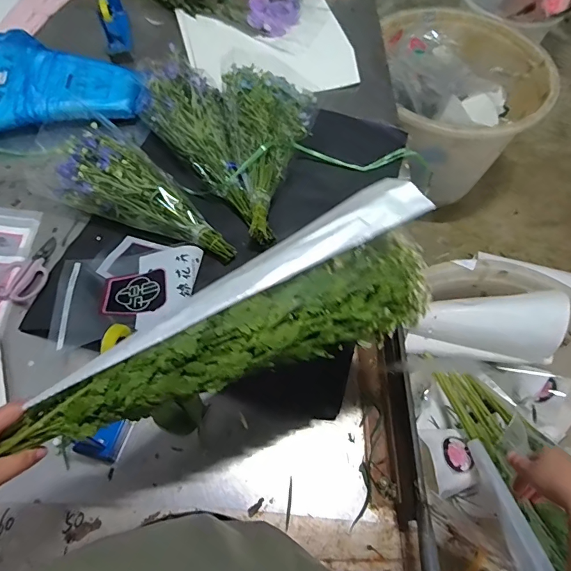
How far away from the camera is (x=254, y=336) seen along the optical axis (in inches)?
17.57

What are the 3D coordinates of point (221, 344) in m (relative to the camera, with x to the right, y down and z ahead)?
(-0.068, 0.064, 0.448)

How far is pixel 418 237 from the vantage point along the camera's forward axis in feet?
6.208

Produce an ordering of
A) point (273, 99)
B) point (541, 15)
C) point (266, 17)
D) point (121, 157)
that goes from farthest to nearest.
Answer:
point (541, 15), point (266, 17), point (273, 99), point (121, 157)

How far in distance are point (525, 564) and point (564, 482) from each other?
46.6cm

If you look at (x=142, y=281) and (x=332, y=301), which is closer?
(x=332, y=301)

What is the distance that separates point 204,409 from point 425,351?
691mm

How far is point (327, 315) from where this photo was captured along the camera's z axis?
46.1 centimetres

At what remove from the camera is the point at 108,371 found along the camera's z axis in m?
0.431

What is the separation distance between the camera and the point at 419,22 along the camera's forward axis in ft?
5.554

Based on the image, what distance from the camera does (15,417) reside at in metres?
0.429

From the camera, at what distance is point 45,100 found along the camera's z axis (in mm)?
1029

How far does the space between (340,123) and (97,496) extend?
3.218 ft

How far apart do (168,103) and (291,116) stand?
11.39 inches

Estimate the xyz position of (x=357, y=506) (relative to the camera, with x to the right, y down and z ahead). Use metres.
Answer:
(0.114, 0.348, 0.639)

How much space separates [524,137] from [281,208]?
190.3cm

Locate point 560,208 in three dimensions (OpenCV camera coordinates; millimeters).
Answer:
(1242, -348, 1845)

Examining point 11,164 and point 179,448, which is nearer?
point 179,448

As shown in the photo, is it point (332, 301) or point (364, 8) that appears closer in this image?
point (332, 301)

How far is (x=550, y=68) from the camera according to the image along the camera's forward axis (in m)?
1.564

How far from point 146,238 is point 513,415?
98.0 cm

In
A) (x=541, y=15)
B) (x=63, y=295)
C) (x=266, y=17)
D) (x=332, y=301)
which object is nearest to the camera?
(x=332, y=301)

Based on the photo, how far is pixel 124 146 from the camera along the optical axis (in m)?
0.905
